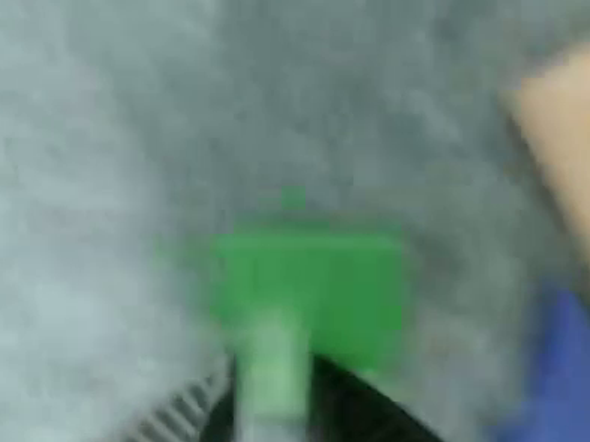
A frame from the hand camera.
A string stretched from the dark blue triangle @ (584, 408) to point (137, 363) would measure 85 millimeters.
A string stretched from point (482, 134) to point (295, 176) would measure 33 millimeters.
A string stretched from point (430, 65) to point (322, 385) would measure 57 millimeters.
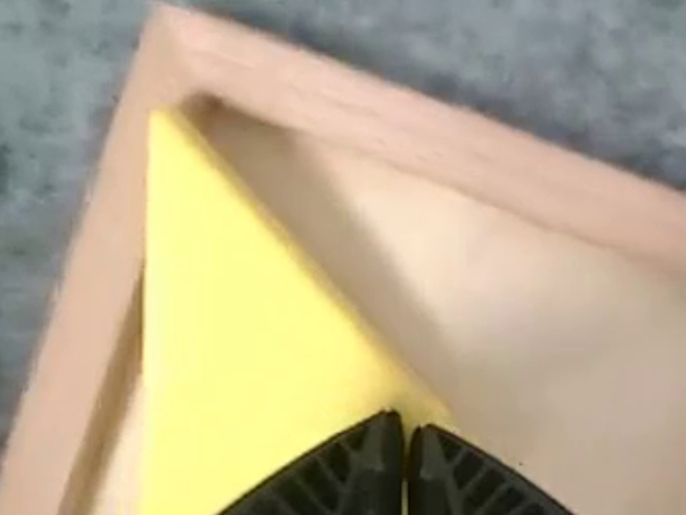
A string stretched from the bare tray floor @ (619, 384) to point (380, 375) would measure 34 millimeters.
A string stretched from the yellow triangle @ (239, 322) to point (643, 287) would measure 55 millimeters.
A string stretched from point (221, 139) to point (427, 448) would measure 52 millimeters.
